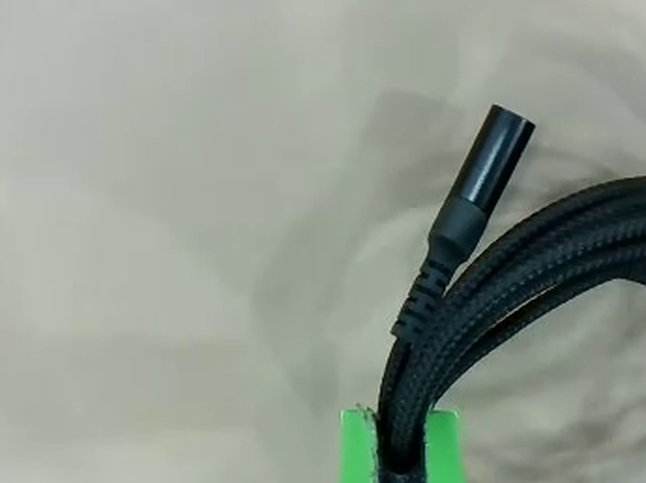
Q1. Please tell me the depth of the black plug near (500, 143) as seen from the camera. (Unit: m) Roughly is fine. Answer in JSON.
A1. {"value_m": 0.13}

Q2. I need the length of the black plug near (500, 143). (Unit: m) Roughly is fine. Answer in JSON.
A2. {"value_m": 0.05}

